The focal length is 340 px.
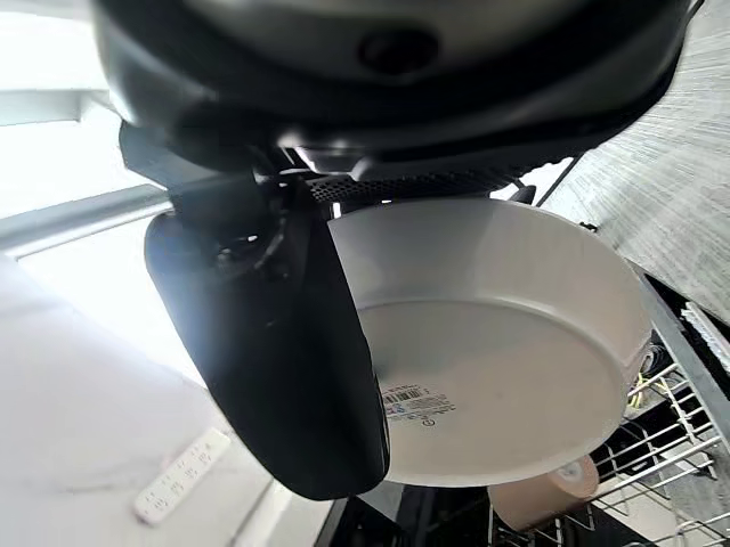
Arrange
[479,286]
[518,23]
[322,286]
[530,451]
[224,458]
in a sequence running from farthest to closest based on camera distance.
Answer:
[224,458] > [530,451] > [479,286] > [322,286] > [518,23]

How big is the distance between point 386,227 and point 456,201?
0.073 feet

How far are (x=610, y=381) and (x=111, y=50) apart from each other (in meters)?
0.148

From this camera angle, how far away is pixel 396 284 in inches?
4.17

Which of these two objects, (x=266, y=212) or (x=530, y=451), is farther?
(x=530, y=451)

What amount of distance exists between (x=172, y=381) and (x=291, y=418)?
1.000 metres

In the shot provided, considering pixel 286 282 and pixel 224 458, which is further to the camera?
pixel 224 458

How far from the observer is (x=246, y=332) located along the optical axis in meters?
0.064

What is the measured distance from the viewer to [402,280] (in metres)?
0.106

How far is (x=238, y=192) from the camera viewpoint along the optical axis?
0.059 m

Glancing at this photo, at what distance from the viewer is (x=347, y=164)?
2.52 inches

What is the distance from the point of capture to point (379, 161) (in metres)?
0.062

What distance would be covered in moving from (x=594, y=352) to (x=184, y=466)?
2.925ft

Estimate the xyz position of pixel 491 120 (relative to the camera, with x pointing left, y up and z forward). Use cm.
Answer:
(-2.0, 2.6, 5.5)

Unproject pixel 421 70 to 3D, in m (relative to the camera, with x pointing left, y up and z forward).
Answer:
(-0.008, 0.032, 0.051)

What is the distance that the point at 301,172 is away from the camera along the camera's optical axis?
2.70 inches

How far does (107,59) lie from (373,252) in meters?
0.074

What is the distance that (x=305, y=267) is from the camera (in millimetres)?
65

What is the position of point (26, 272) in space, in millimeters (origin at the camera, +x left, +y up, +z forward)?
(965, 37, 964)

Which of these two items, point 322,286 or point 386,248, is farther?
point 386,248

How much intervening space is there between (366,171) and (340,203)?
0.112 feet

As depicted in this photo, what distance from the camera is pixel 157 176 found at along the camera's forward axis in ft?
0.199

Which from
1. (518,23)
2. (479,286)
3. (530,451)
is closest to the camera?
(518,23)
